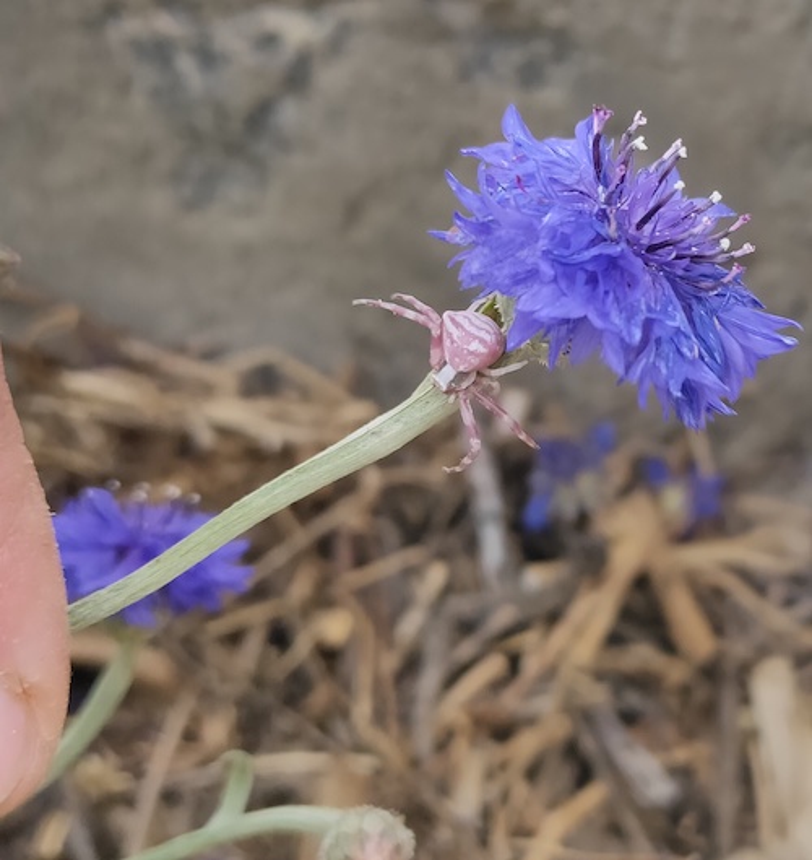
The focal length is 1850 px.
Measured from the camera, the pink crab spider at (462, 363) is 171 millimetres away.
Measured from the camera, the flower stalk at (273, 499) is 173 millimetres away.
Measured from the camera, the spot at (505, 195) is 174 millimetres away.
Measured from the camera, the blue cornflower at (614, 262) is 171 millimetres away.
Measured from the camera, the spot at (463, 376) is 172 millimetres away.
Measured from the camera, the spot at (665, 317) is 170 millimetres away.
